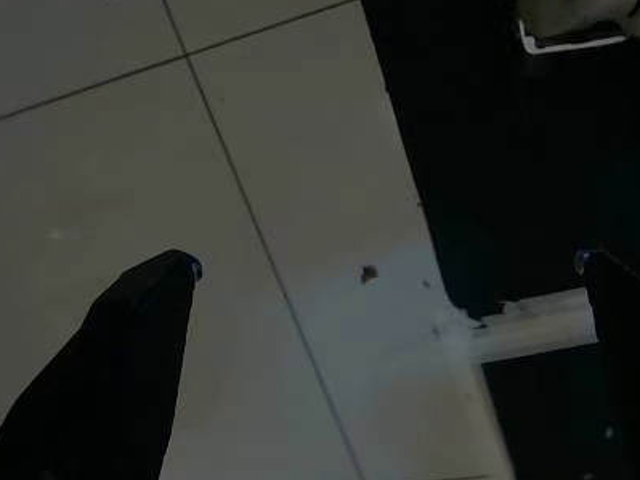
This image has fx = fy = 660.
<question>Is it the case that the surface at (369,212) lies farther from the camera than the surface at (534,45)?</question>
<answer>yes</answer>
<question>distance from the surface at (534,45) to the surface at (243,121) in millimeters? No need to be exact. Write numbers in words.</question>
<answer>two hundred seventy-four millimetres</answer>
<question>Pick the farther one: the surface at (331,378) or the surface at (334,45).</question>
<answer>the surface at (331,378)</answer>
